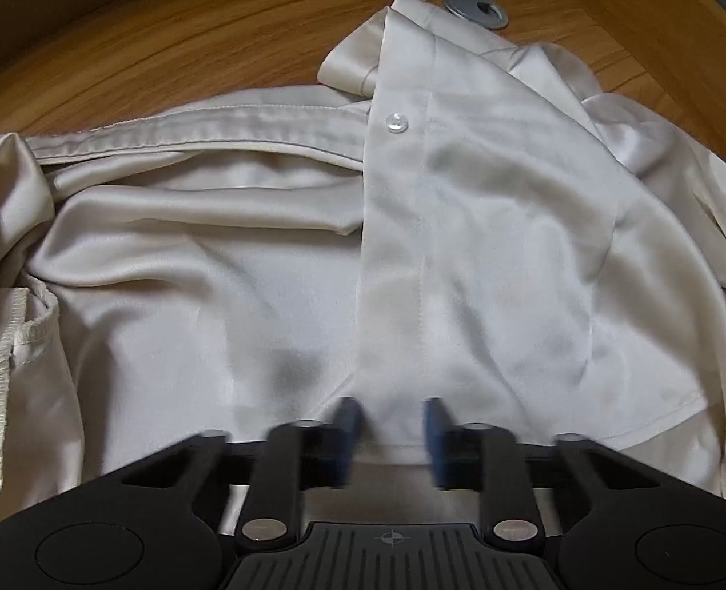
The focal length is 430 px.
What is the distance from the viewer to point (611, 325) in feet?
0.644

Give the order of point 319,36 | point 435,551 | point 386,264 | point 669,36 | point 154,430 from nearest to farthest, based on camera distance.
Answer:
point 435,551 < point 154,430 < point 386,264 < point 319,36 < point 669,36

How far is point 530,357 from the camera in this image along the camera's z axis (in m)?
0.183

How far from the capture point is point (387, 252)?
18.1cm

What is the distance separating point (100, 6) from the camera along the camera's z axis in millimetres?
209

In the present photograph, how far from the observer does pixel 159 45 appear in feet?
0.689

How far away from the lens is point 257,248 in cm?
17.9

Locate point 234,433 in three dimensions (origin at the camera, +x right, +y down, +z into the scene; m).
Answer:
(-0.051, 0.053, 0.154)

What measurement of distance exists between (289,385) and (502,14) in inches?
12.90

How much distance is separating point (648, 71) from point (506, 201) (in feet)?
1.064

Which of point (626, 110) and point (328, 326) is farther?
point (626, 110)

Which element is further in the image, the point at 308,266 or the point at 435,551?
the point at 308,266

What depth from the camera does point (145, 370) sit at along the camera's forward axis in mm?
155

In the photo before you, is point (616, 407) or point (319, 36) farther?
point (319, 36)

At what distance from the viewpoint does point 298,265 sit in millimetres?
181

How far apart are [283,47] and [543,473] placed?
25.4cm

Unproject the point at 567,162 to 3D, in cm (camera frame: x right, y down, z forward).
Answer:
(10.1, -6.7, 18.6)

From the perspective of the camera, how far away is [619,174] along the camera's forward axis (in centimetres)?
18.4

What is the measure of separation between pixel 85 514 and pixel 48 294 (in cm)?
12.3

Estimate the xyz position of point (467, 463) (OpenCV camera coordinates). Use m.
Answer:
(0.023, 0.038, 0.089)

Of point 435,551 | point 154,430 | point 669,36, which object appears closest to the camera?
point 435,551

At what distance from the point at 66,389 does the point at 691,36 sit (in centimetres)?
53.4

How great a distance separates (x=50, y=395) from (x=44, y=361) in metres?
0.013
